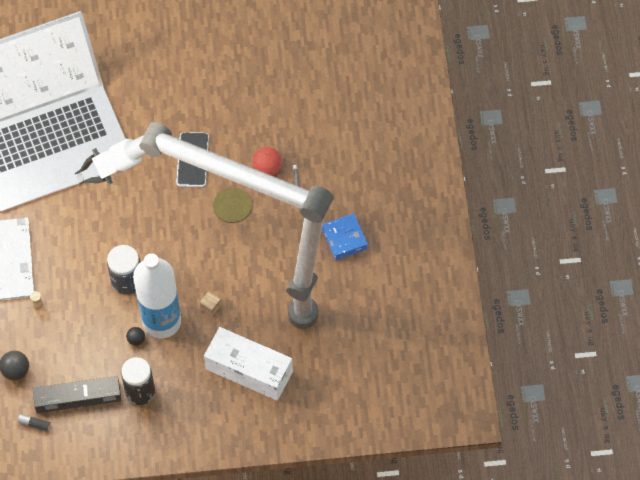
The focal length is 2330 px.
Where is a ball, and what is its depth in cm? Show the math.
Pixel: (14, 365)
Endpoints: (14, 351), (14, 380)
Size in the image = 380 - 351 = 29 px
Physical size ~ 6.4 cm
Distance = focal length * physical size / size in the image = 2330 * 6.4 / 29 = 514.2 cm
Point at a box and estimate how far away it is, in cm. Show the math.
Pixel: (248, 363)
Endpoints: (209, 346), (287, 380)
Size in the image = sqrt((287 - 209)**2 + (380 - 346)**2) = 85 px
Physical size ~ 18.8 cm
Distance = focal length * physical size / size in the image = 2330 * 18.8 / 85 = 515.3 cm
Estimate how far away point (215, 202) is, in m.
5.39
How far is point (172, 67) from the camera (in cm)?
556.1
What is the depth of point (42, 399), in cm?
514.1
